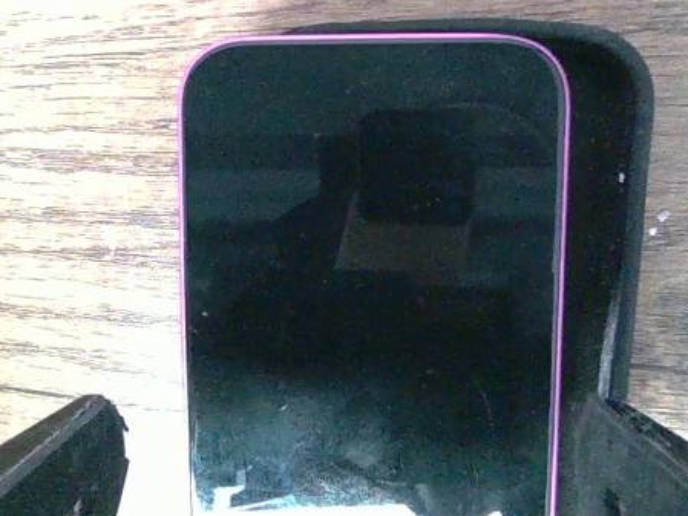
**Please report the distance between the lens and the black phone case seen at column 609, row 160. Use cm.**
Approximately 11 cm.

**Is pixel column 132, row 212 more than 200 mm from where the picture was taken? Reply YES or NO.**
NO

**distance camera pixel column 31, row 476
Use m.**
0.07 m from the camera.

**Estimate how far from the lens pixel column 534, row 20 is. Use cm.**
11 cm.

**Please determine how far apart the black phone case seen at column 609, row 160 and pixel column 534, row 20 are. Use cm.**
Somewhere around 3 cm.

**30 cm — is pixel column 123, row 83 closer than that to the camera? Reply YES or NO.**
YES

